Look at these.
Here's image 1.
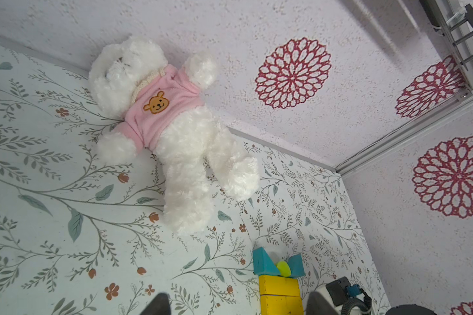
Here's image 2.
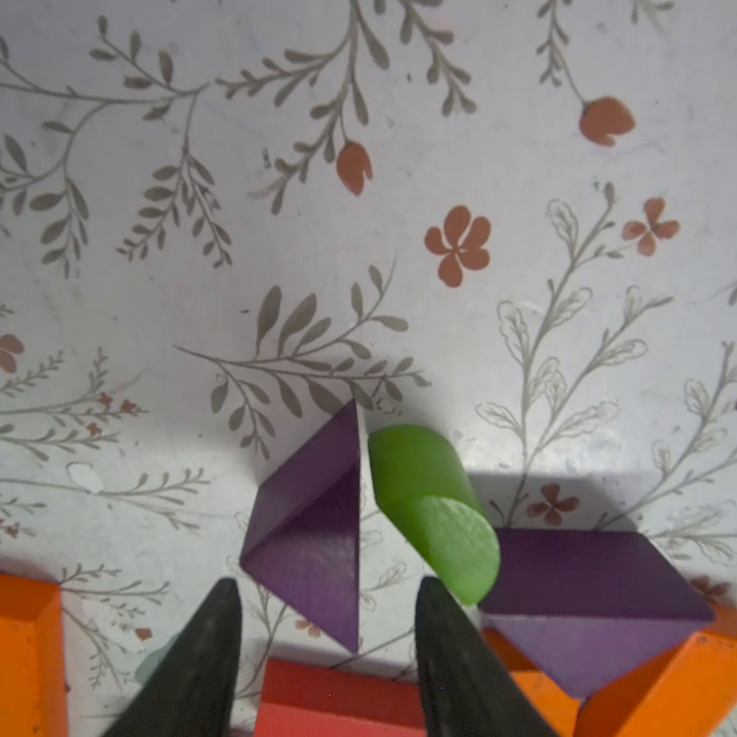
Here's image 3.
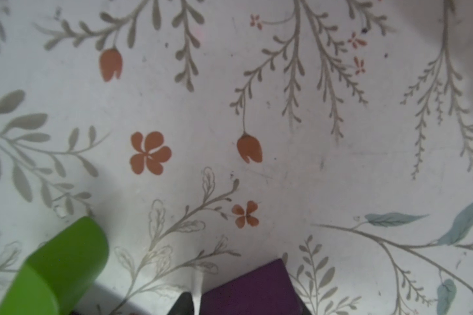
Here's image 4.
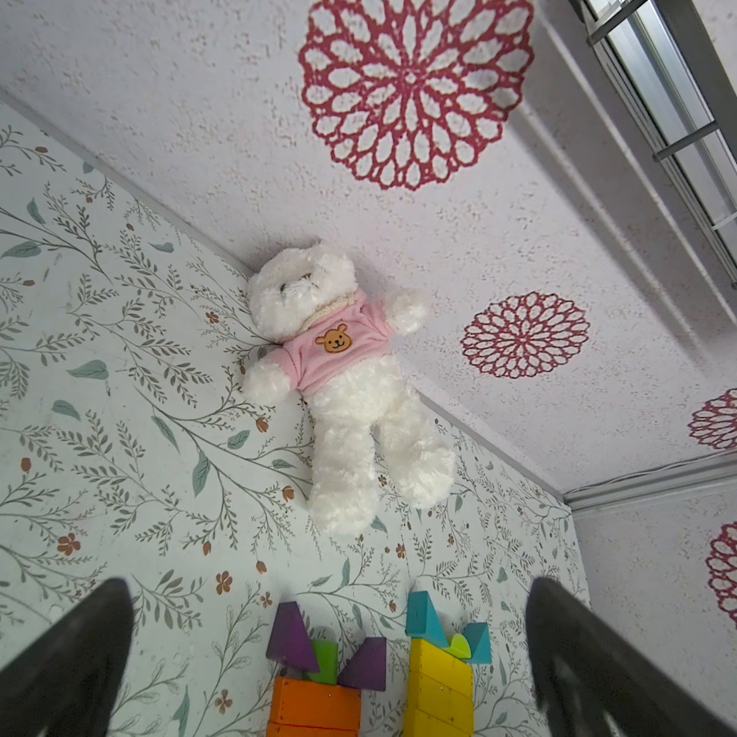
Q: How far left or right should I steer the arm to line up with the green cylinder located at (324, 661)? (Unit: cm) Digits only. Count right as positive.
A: -1.0
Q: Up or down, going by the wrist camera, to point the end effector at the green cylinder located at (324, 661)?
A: down
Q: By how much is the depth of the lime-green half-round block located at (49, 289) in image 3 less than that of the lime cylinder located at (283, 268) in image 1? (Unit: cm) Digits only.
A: 34.3
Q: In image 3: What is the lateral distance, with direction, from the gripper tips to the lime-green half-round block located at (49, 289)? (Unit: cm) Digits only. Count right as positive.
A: -6.0
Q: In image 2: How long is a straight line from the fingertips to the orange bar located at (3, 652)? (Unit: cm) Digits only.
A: 11.7
